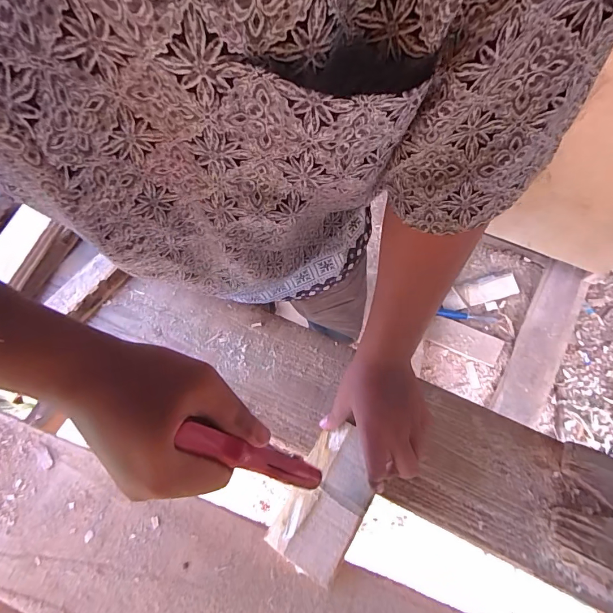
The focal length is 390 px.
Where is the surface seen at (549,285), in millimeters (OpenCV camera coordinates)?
(778, -68, 1231)

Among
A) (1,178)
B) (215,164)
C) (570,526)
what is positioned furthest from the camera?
(570,526)

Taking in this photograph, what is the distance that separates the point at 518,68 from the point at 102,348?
269 millimetres

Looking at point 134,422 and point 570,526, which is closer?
point 134,422

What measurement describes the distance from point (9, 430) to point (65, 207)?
444 mm

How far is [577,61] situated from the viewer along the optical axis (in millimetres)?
182

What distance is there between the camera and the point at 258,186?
23.7 centimetres

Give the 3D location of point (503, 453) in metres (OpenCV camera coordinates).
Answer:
(0.246, 0.183, 0.481)

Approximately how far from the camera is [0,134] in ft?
0.531

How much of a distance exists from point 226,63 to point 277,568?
19.46 inches

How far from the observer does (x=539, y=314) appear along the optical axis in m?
1.229

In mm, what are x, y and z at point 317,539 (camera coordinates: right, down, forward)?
(13, 265, 438)

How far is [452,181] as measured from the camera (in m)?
0.249

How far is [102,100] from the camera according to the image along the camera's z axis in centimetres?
17.9

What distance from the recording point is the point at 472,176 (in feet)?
0.789

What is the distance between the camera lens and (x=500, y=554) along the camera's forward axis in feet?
1.467

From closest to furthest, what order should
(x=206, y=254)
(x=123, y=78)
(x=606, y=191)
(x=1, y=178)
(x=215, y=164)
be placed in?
(x=123, y=78) < (x=215, y=164) < (x=1, y=178) < (x=206, y=254) < (x=606, y=191)

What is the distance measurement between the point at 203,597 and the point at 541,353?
3.688ft

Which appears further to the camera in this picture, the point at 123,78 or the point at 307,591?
the point at 307,591

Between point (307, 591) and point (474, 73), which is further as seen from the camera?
point (307, 591)

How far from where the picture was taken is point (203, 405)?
0.234m

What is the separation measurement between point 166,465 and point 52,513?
378mm

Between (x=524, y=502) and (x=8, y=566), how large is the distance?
61.3cm
